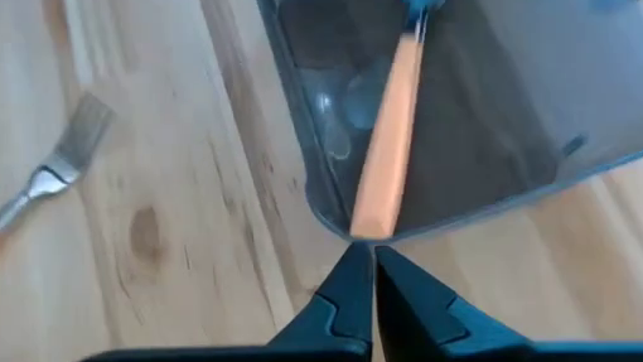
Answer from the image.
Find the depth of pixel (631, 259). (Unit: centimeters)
19.3 cm.

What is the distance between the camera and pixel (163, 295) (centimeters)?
21.6 cm.

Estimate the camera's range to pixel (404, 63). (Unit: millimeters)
212 mm.

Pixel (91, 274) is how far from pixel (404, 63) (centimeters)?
20.1 cm.

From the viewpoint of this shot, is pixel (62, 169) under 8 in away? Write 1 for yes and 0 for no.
0

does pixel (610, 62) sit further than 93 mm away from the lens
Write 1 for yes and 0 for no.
1

